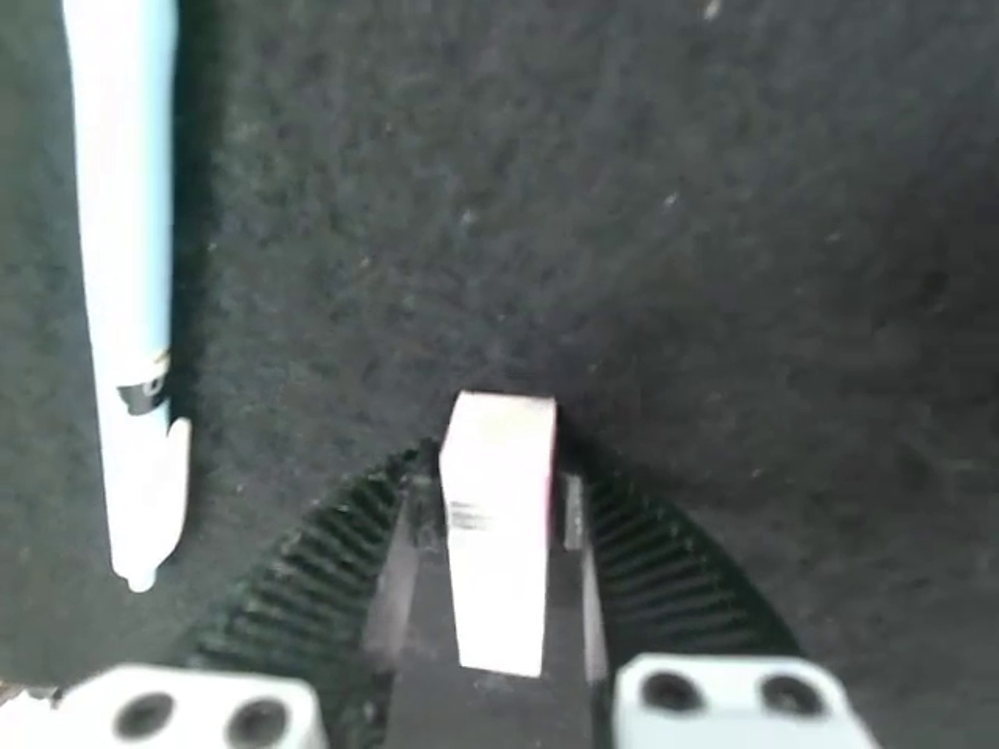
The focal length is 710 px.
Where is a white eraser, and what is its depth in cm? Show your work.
Position in the image: (495, 523)
Opposite edges: (447, 532), (548, 537)
Apparent size = √((548 − 447)² + (537 − 532)²) = 101 px
Real size ≈ 1.8 cm
Depth = focal length × real size / apparent size = 710 × 1.8 / 101 = 12.7 cm
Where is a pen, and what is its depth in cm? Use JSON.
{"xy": [128, 281], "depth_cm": 10.9}
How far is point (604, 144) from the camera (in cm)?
8.8
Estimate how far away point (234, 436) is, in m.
0.137
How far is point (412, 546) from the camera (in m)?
0.117
